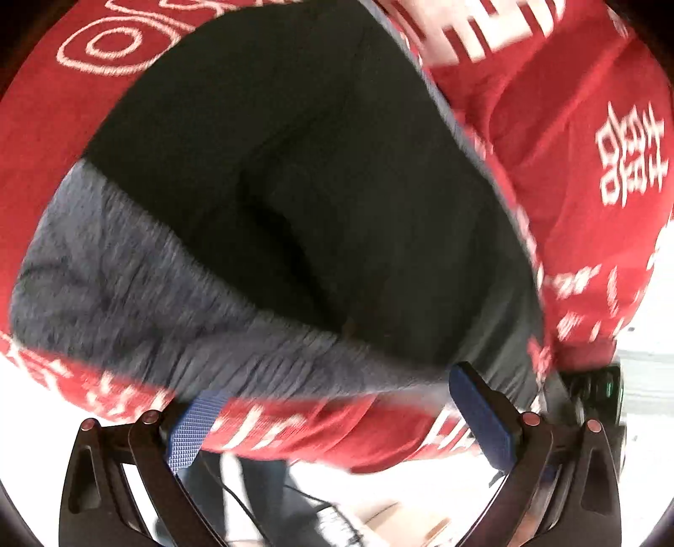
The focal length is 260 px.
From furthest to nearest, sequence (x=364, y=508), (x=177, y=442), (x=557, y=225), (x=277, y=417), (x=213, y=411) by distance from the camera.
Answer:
(x=364, y=508)
(x=557, y=225)
(x=277, y=417)
(x=213, y=411)
(x=177, y=442)

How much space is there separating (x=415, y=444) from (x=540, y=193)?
1.708 feet

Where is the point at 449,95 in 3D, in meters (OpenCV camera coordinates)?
(0.178, -0.305, 0.302)

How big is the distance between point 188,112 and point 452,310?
0.212m

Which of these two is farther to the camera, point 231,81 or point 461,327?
point 461,327

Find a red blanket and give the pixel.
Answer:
(569, 126)

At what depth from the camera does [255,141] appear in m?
0.099

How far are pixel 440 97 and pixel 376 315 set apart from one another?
11.24 inches

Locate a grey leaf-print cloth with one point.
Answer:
(127, 274)

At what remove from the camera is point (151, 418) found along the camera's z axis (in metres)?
0.062

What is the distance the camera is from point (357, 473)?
23.9 cm

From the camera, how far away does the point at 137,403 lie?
3.48 inches

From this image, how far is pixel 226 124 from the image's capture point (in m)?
0.090

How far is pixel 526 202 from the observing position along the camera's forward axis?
0.441 m

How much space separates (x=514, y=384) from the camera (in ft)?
1.075

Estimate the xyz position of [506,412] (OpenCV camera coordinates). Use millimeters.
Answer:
(57, 43, 66)

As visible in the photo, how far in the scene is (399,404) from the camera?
7.57 inches

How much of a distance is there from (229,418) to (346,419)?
3.14 inches

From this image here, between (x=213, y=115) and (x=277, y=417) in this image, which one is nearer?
(x=213, y=115)
